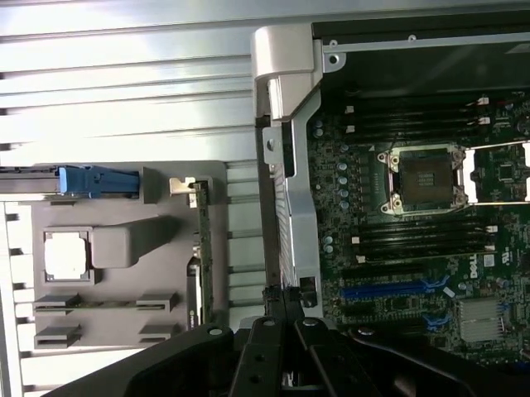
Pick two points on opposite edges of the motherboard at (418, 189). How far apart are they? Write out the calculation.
Physical span ~ 26.3 cm
Edges: (418, 97), (418, 337)
Span in the image = 337 - 97 = 240 px
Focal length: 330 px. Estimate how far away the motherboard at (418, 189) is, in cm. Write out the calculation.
Distance = focal length * physical span / span in the image = 330 * 26.3 / 240 = 36.2 cm
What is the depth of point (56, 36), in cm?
36.6
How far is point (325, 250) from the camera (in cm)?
35.0
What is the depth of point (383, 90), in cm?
33.7
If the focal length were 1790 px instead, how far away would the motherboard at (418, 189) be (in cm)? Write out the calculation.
Distance = focal length * physical span / span in the image = 1790 * 26.3 / 240 = 196.2 cm
